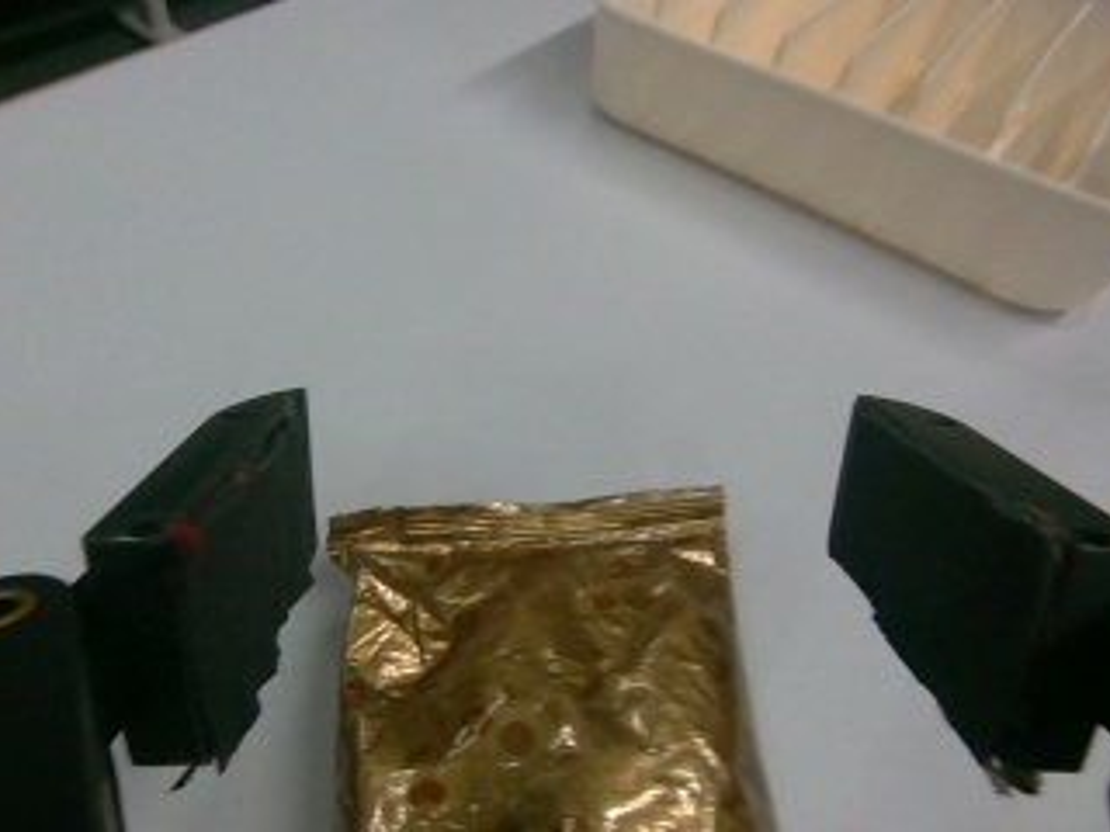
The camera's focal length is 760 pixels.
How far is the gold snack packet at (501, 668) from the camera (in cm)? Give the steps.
Real size ≈ 8.2 cm
Edges: (346, 674), (737, 659)
Size in the image = √((737 − 346)² + (674 − 659)²) = 391 px
Depth = focal length × real size / size in the image = 760 × 8.2 / 391 = 15.9 cm
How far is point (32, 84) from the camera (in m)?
1.487
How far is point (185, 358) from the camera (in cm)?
22.9
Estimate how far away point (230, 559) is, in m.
0.074
